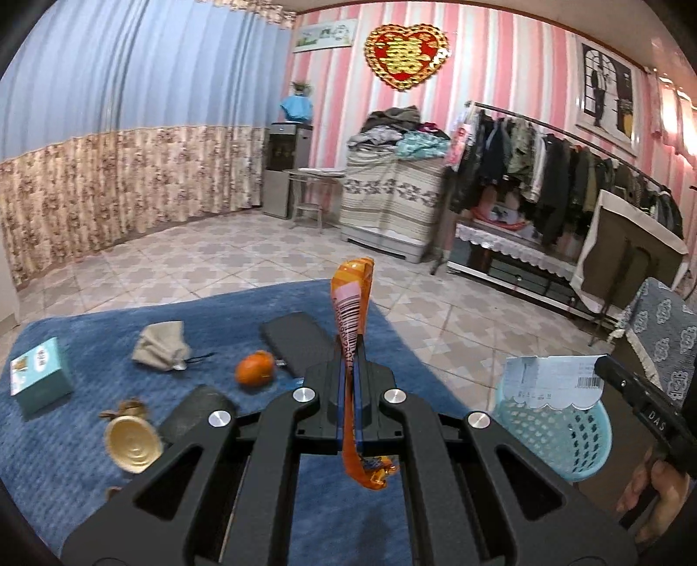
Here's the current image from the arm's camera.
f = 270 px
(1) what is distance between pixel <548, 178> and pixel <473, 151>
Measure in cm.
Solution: I get 56 centimeters.
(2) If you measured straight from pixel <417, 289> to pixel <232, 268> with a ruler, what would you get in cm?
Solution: Close to 119 centimeters.
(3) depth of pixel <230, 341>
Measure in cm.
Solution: It's roughly 35 centimeters from the lens.
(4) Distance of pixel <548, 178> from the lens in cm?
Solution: Roughly 133 centimeters.
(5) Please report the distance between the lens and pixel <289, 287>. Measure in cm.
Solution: About 48 centimeters from the camera.
